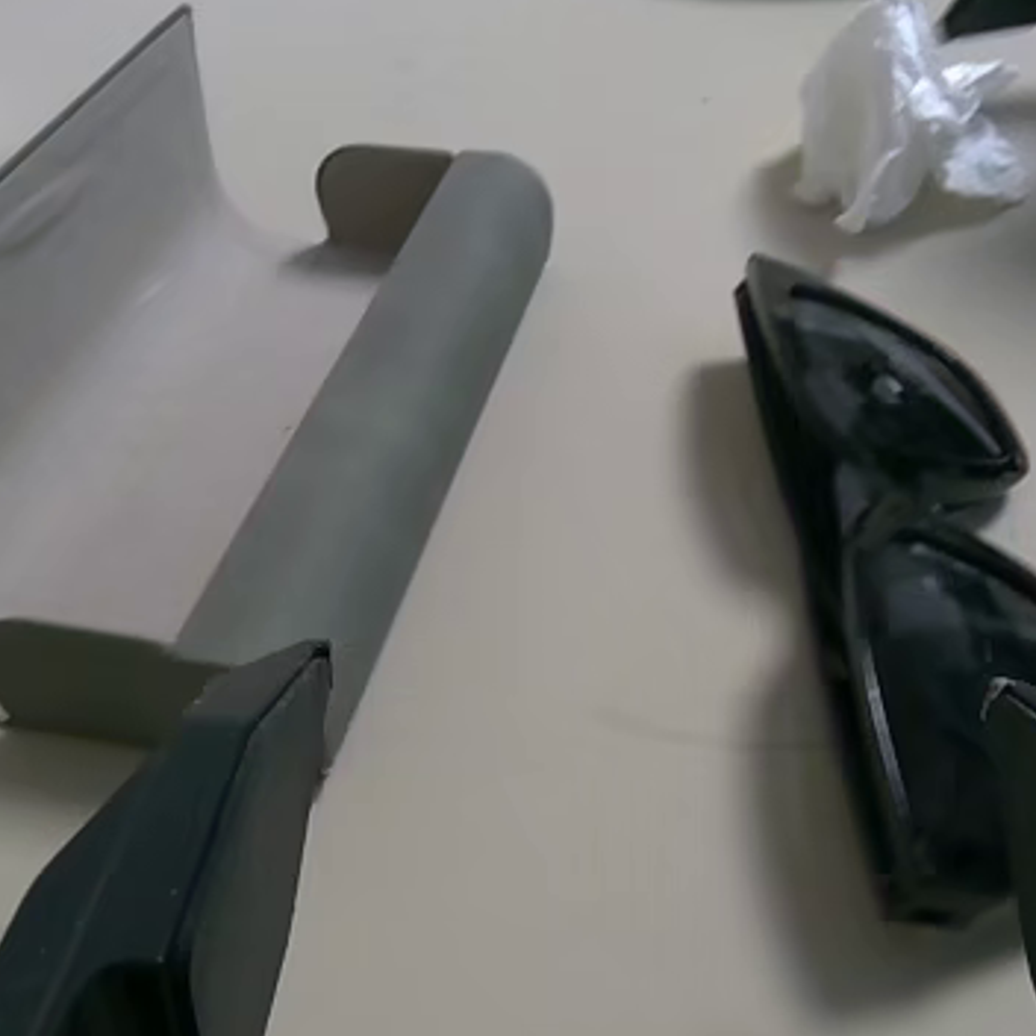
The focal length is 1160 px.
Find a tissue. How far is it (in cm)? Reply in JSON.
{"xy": [890, 116], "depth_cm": 26.7}
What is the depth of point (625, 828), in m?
0.183
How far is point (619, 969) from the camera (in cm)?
16.7
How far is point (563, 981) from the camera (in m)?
0.166
